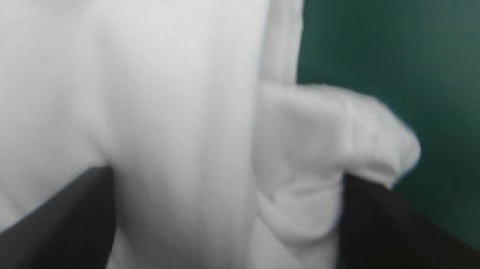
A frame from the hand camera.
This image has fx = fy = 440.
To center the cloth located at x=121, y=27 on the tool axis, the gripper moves 0.028 meters to the left and 0.046 meters up.
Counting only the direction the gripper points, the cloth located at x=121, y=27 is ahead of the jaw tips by 0.012 meters.
